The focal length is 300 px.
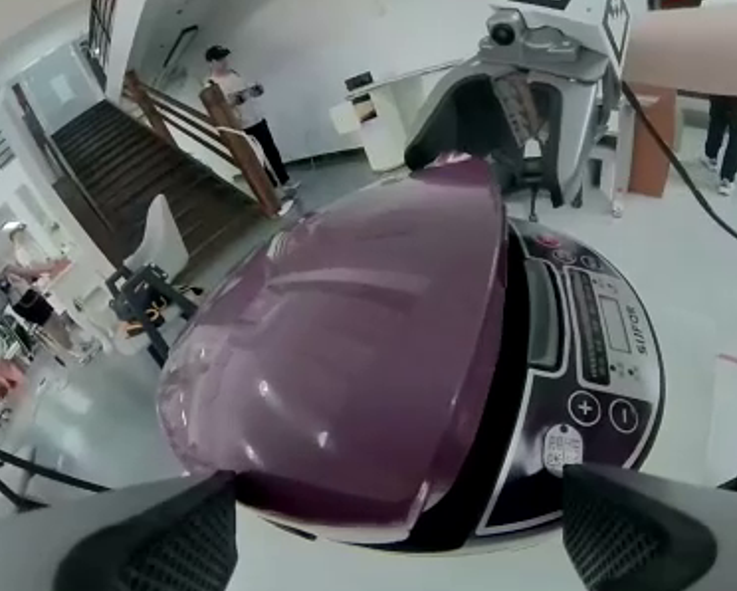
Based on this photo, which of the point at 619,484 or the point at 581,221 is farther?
the point at 581,221

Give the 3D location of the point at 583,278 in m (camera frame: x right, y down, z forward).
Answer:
(0.130, -0.013, 0.156)

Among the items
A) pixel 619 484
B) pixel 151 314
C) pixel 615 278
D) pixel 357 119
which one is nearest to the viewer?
pixel 619 484

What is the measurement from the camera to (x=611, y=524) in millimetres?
64

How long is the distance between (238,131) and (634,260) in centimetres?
303.4

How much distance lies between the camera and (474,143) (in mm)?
245

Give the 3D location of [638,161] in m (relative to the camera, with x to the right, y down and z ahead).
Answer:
(1.711, -0.921, 1.421)

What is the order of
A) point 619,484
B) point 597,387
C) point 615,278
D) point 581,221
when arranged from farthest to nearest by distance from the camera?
point 581,221 > point 615,278 > point 597,387 > point 619,484

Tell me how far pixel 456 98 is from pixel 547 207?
2056 millimetres

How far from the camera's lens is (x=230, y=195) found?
3.069 metres

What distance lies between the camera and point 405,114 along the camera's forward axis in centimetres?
257.7

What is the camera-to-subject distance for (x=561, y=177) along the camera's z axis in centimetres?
14.1

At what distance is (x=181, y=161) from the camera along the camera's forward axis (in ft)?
10.752

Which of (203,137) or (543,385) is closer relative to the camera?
(543,385)

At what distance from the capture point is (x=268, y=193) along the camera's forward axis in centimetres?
274.8

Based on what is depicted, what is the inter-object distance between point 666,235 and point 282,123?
14.203ft

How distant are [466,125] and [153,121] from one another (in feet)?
15.260

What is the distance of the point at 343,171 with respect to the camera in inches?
123.75

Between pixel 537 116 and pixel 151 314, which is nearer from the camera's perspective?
pixel 537 116

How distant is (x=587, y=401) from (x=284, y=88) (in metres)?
4.296

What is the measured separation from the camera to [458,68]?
21.2 cm

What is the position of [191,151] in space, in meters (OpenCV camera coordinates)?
(-2.230, -1.826, 3.356)

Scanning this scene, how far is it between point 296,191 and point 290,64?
5.067 feet
